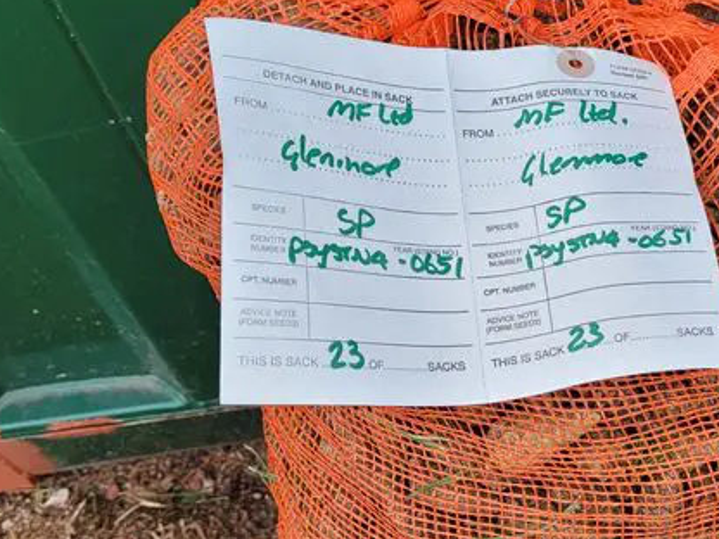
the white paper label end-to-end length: 0.201 m
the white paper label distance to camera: 0.589 m
